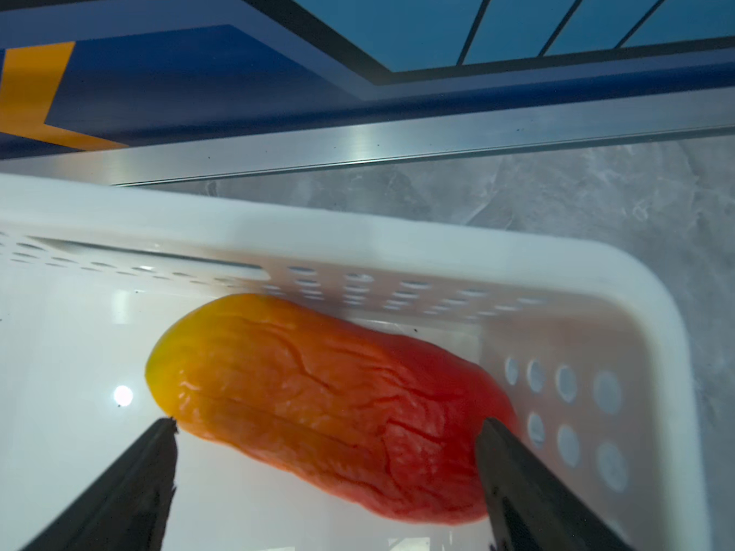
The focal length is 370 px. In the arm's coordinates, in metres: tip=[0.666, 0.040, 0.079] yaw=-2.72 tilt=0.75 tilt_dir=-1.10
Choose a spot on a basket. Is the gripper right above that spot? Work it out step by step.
Basket: pixel (2, 292)
Where the gripper would land: (331, 427)
Gap right in the picture ~ -0.149 m
Gap up in the picture ~ 0.042 m
Picture right, in the arm's axes = (cos(yaw), sin(yaw)) = (cos(-2.72), sin(-2.72)) = (-0.912, -0.409)
Picture up, in the arm's axes = (-sin(yaw), cos(yaw)) = (0.409, -0.912)
Move = gap right * picture right + gap up * picture up = -0.149 * (-0.912, -0.409) + 0.042 * (0.409, -0.912) = (0.153, 0.023) m
Target = tip + move = (0.666, 0.040) + (0.153, 0.023) = (0.819, 0.063) m
Length of the move = sqrt(0.153**2 + 0.023**2) = 0.155 m
Lined up (within 0.02 m)? 0.155 >= 0.02, so no
